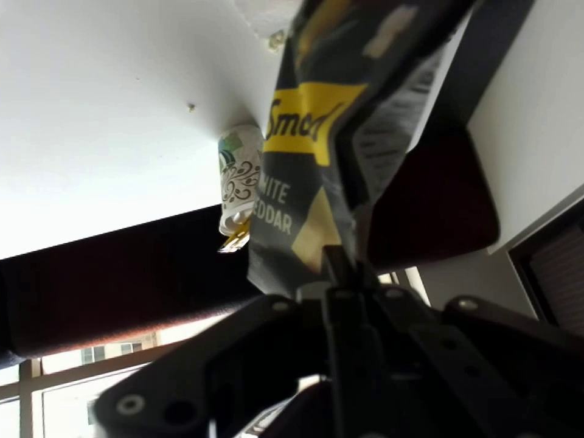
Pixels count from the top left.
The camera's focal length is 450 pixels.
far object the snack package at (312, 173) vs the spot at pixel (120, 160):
The spot at pixel (120, 160).
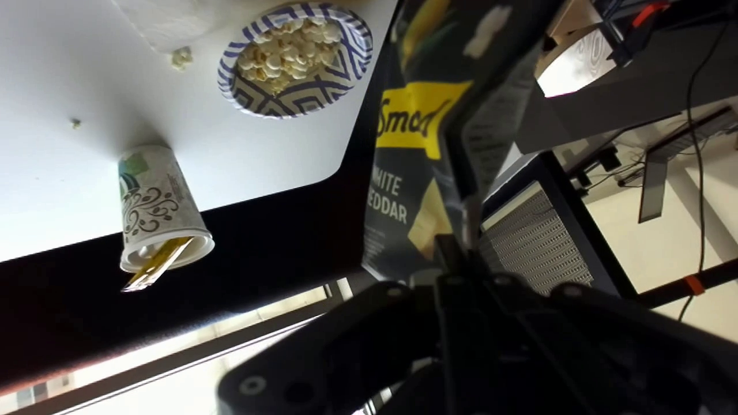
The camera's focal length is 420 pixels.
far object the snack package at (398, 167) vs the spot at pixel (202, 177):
The spot at pixel (202, 177).
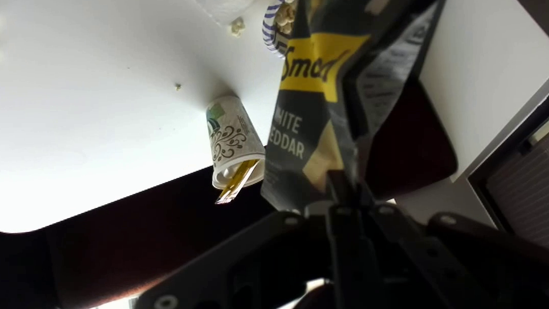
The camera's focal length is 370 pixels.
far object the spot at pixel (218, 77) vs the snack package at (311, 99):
The spot at pixel (218, 77).
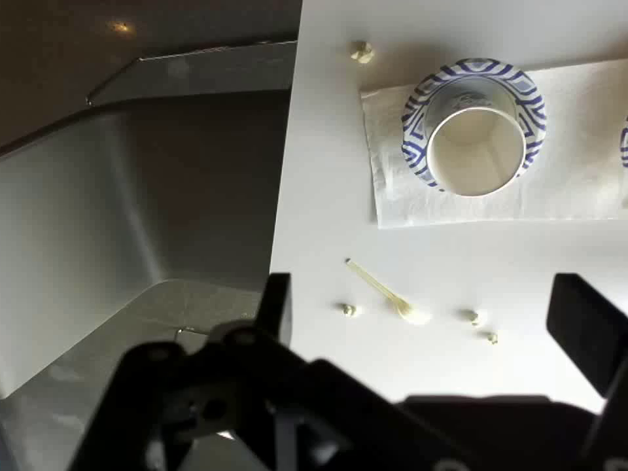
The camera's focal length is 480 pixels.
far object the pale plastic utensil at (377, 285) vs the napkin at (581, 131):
The pale plastic utensil.
